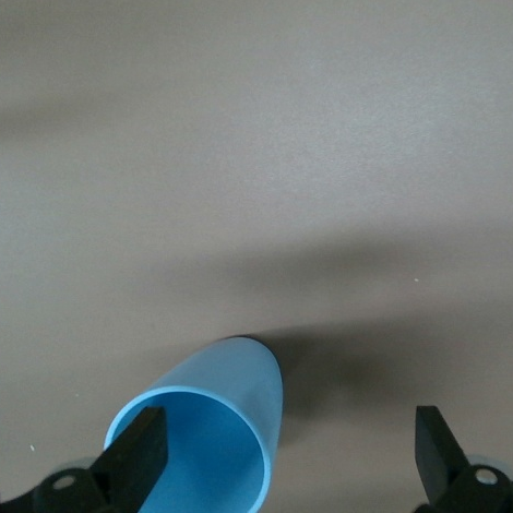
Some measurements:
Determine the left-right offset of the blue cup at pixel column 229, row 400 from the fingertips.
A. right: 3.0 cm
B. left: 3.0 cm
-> B
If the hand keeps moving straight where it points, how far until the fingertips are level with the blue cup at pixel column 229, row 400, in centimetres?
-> 2.5 cm.
